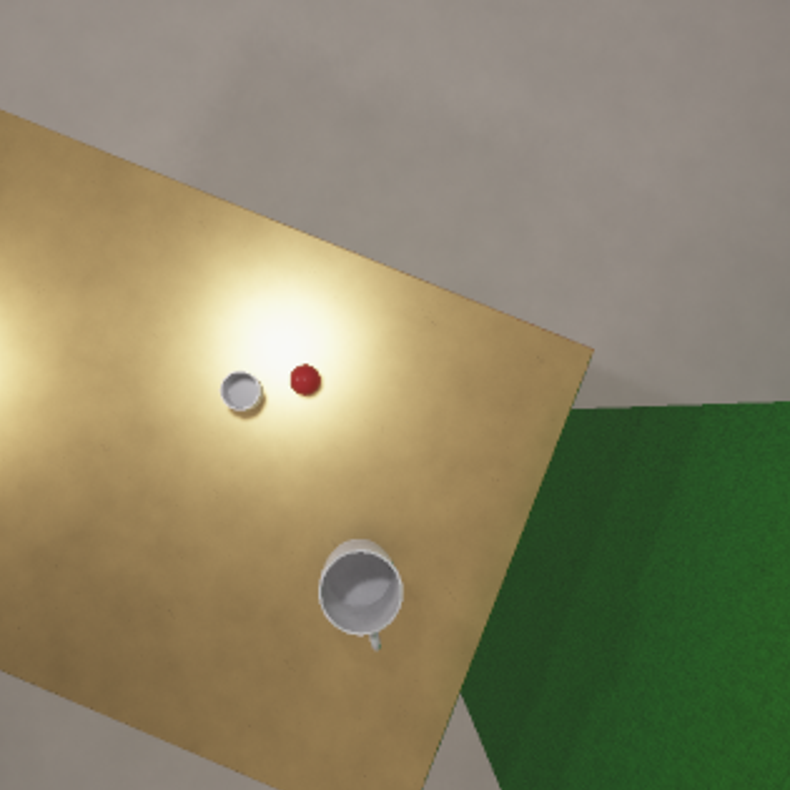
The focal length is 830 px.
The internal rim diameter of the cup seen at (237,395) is 4 centimeters.
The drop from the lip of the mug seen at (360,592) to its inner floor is 10 centimeters.
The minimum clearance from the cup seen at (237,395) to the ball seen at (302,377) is 3 centimeters.
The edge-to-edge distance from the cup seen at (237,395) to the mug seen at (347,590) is 19 centimeters.
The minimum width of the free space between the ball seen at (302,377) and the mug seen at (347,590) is 18 centimeters.
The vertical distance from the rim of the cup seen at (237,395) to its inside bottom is 5 centimeters.
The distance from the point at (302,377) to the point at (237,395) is 9 centimeters.
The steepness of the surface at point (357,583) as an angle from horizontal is 0 deg.
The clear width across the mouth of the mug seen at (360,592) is 8 centimeters.
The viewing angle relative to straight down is 4 deg.
